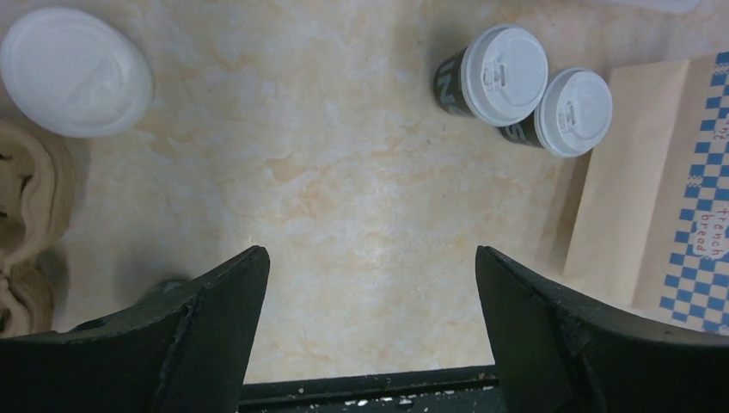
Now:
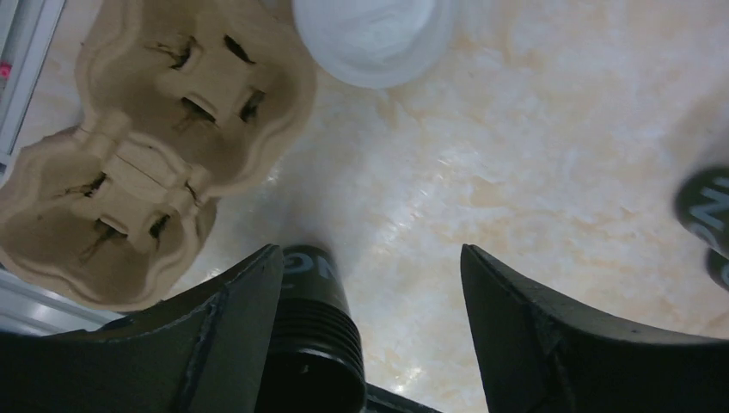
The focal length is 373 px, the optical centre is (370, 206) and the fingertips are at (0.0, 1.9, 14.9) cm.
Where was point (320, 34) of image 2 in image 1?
[56, 115]
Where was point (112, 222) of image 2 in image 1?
out of view
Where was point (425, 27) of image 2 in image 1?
[131, 72]
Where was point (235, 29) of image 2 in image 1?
out of view
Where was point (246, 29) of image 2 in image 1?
out of view
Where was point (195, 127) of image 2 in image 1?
out of view
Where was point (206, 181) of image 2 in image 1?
[2, 256]
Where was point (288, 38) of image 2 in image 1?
[15, 127]
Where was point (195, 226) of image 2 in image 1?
[14, 296]
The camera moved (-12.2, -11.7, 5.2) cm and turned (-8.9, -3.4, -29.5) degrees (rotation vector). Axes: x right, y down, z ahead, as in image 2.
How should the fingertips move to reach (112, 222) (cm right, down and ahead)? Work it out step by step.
Match in image 1: out of view, so can't triangulate
Depth by eye ≈ 25.2 cm
Right of the camera ≈ -17.7 cm
Down from the camera ≈ 1.1 cm
Offset = (right, down, depth) - fingertips = (-17.7, 1.1, 25.2) - (0.0, 1.9, 14.9) = (-17.7, -0.8, 10.3) cm
Between the fingers? no
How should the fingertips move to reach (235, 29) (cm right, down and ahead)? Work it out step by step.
Match in image 1: out of view, so can't triangulate
Depth by eye ≈ 20.4 cm
Right of the camera ≈ -7.5 cm
Down from the camera ≈ -9.8 cm
Offset = (right, down, depth) - fingertips = (-7.5, -9.8, 20.4) - (0.0, 1.9, 14.9) = (-7.5, -11.7, 5.5) cm
Between the fingers? no
